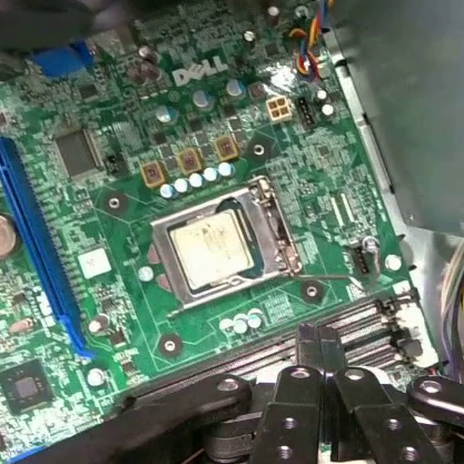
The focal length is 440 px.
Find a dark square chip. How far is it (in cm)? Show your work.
Position in the image: (23, 383)
Edges: (4, 395), (46, 379)
Span in pixels = √((46 − 4)² + (395 − 379)²) = 45 px
Physical span ≈ 2.1 cm
Distance from the camera = focal length × physical span / span in pixels = 440 × 2.1 / 45 = 20.5 cm
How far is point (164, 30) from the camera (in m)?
0.215
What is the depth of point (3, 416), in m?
0.214
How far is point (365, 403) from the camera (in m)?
0.097
